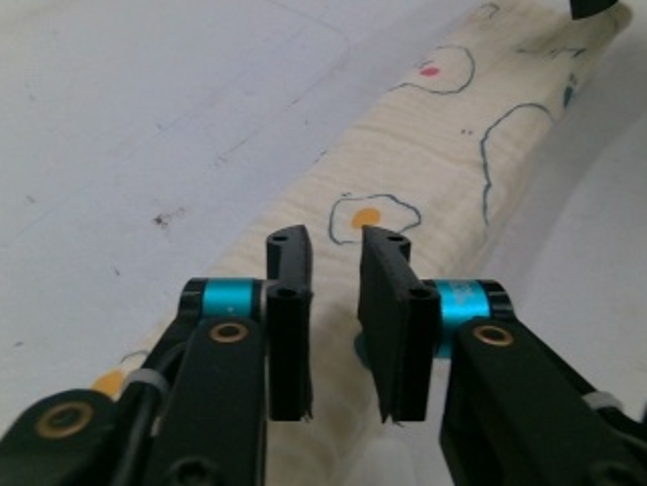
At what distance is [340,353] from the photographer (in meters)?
0.105

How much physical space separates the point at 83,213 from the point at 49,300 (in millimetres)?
40

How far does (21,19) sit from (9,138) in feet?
0.371

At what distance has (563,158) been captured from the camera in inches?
8.41

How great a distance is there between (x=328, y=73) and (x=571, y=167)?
129mm

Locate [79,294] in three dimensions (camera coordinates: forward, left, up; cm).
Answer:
(15.2, 8.8, -1.9)

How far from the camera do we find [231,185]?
7.41 inches

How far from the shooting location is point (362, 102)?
228 millimetres

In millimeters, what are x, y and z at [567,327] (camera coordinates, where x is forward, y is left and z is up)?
(162, -86, -30)

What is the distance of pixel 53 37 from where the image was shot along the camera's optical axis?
0.805ft

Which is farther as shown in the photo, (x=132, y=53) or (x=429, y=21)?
(x=429, y=21)

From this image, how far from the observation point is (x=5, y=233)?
0.165 metres

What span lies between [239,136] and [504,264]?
128mm

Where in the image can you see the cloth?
[429, 132]

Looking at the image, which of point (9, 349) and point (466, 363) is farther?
point (9, 349)

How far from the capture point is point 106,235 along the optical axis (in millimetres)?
168

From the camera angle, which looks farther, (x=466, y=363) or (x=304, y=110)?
(x=304, y=110)

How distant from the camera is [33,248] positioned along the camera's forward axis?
16.2cm
